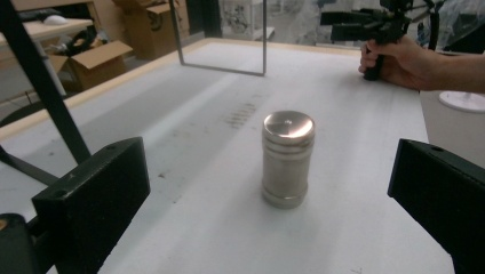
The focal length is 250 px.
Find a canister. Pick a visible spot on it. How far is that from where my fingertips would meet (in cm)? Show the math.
Where the fingertips would meet: pixel (264, 153), depth ≈ 11.4 cm
Canister: pixel (287, 159), depth ≈ 19.0 cm
Ahead = object depth − fingertip depth = 19.0 − 11.4 = 7.6 cm
Right of the fingertips ≈ 2.5 cm
Down from the fingertips ≈ 0.9 cm
Straight-line distance = √(ahead² + right² + down²) = √(7.6² + 2.5² + 0.9²) = 8.1 cm
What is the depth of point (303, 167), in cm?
20.0
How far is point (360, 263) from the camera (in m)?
0.18
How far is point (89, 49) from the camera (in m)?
2.04
